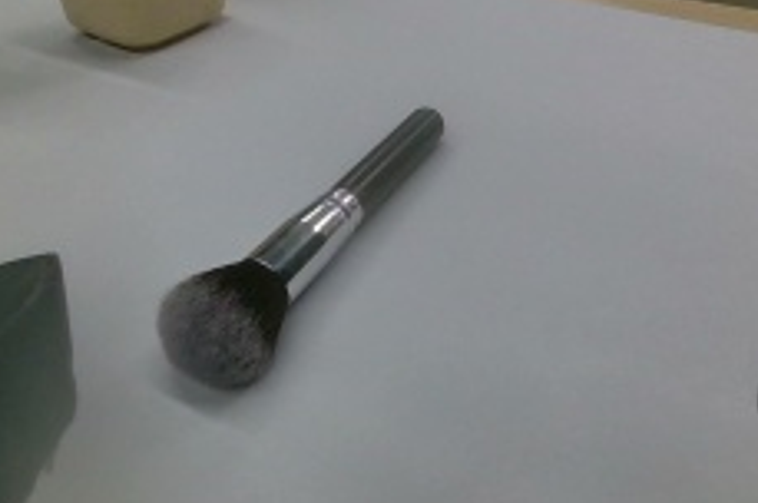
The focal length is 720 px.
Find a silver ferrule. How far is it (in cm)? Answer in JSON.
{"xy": [309, 239], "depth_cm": 23.9}
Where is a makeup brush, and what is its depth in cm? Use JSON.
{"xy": [226, 306], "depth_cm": 20.1}
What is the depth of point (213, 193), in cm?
29.3
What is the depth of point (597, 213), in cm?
26.8
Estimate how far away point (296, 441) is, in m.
0.19
